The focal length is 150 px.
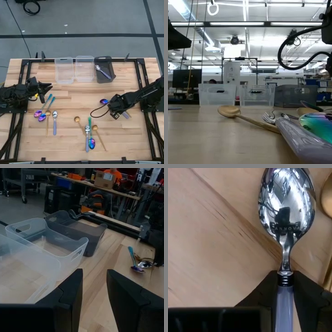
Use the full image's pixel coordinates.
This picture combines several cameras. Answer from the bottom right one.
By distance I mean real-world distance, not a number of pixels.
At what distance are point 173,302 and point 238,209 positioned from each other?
83mm

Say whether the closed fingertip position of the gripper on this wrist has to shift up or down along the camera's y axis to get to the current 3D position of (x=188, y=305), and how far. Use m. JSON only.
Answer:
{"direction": "down", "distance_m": 0.021}

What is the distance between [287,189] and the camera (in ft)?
0.252

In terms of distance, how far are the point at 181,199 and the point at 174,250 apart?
0.108ft

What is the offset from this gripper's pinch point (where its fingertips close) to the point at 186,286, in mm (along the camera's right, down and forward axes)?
(-71, 6, 4)

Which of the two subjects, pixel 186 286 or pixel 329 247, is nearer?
pixel 329 247

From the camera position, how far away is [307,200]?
0.252 feet

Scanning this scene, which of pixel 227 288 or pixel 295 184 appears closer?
pixel 295 184

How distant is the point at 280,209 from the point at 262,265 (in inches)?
1.50

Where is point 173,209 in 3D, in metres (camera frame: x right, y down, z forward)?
(-0.044, -0.024, 0.095)

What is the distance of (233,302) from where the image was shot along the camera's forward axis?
0.109 meters

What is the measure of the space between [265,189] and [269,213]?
13mm

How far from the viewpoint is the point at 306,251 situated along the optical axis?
0.300 ft

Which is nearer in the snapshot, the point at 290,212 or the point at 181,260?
the point at 290,212

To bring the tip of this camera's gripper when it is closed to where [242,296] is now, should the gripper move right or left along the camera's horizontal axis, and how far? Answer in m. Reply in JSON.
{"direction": "left", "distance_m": 0.032}

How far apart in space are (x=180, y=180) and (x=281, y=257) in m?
0.074

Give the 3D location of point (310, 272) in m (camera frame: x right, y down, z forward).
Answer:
(0.041, 0.015, 0.095)

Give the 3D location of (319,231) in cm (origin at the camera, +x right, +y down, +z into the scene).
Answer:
(4.3, -1.2, 8.7)

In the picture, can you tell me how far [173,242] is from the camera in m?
0.102

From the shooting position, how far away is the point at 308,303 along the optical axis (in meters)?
0.068

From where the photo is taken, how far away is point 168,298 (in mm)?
114

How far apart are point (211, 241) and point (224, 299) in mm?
43

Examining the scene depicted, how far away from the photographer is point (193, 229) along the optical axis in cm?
9.7

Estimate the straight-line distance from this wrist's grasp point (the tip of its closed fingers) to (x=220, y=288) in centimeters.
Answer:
4.8

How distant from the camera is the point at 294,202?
3.05 inches
